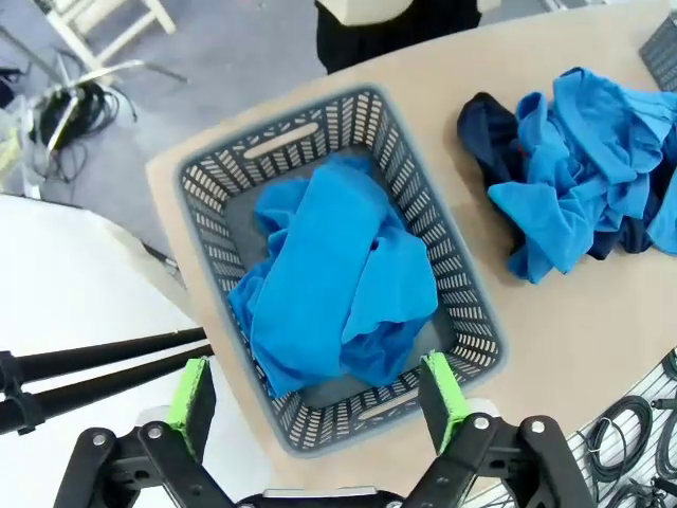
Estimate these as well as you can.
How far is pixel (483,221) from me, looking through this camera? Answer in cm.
around 46.0 centimeters
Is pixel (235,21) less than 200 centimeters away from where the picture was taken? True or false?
true
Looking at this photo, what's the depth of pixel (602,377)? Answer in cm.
around 43.5 centimeters
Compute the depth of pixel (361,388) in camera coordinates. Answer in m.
around 0.437 meters
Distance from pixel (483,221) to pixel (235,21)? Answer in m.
around 1.539 meters
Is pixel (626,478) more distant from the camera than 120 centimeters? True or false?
false
